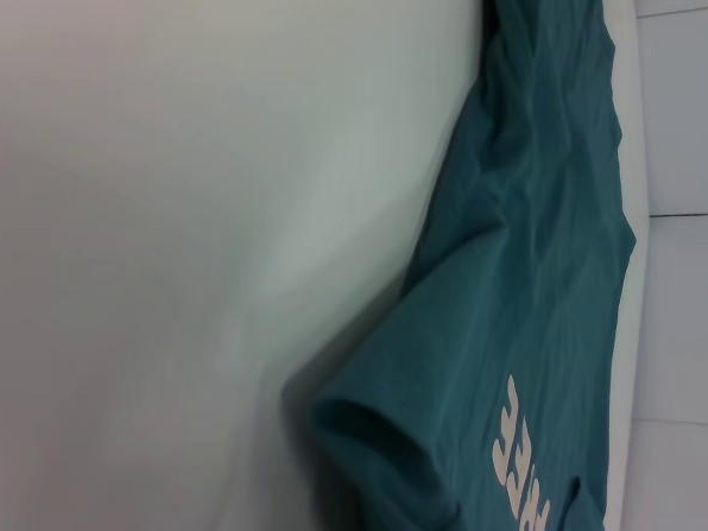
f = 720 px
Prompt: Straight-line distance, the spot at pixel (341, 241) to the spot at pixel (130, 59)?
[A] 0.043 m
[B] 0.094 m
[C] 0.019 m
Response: B

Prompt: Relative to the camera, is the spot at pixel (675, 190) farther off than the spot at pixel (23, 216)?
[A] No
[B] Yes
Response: B

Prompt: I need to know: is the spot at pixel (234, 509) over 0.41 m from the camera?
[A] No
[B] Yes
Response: A

